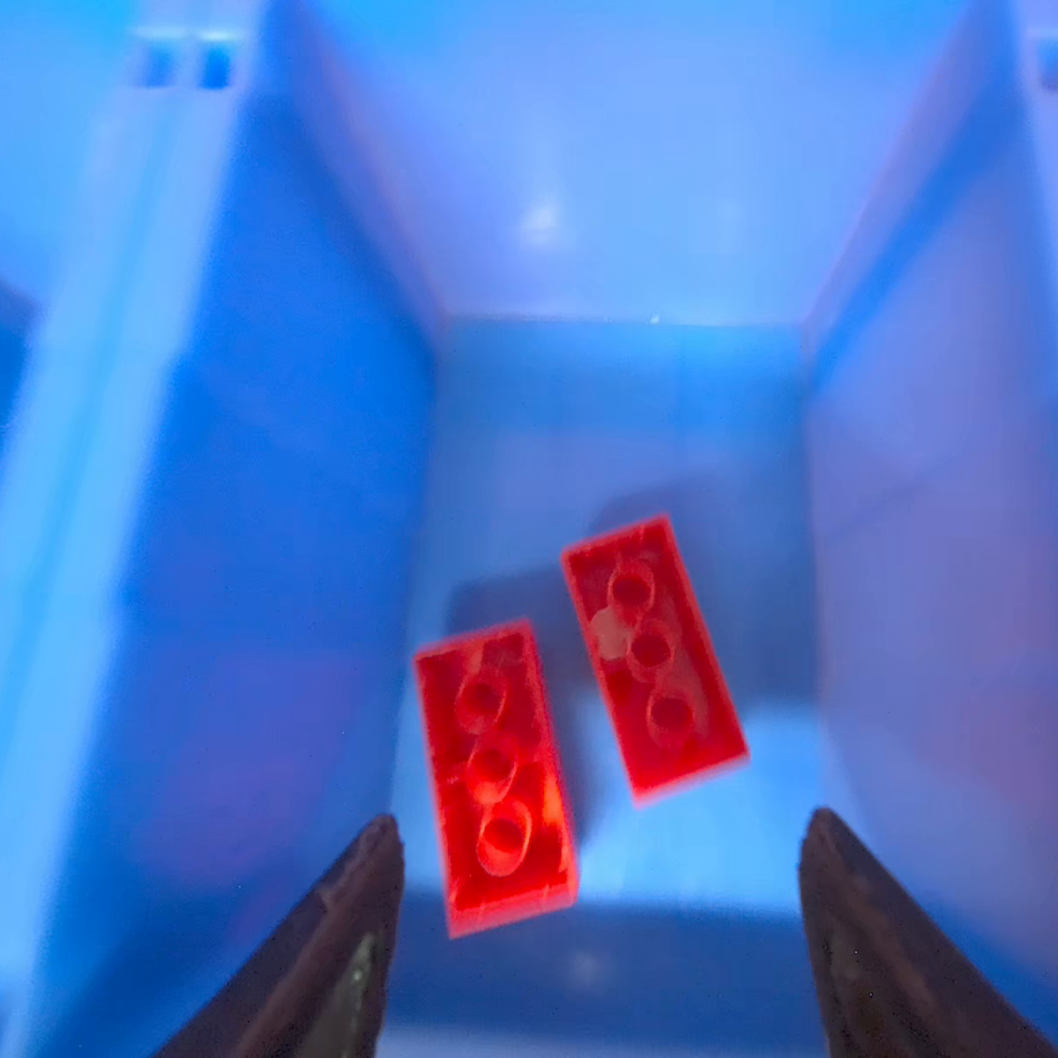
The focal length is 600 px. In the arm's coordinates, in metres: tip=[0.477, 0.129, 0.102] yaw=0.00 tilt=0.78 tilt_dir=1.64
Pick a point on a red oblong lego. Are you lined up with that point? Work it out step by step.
Red oblong lego: pixel (501, 799)
Spot straight below the gripper: (606, 791)
Error right in the picture ≈ -0.027 m
Error up in the picture ≈ 0.000 m
Picture right, in the arm's axes = (cos(yaw), sin(yaw)) = (cos(0.00), sin(0.00)) = (1.000, 0.000)
Picture up, in the arm's axes = (-sin(yaw), cos(yaw)) = (0.000, 1.000)
Move = error right × picture right + error up × picture up = -0.027 × (1.000, 0.000) + 0.000 × (0.000, 1.000) = (-0.027, 0.000) m
Target = tip + move = (0.477, 0.129) + (-0.027, 0.000) = (0.450, 0.129) m
Length of the move = √((-0.027)² + 0.000²) = 0.027 m
Lined up (within 0.02 m)? 0.027 ≥ 0.02, so no
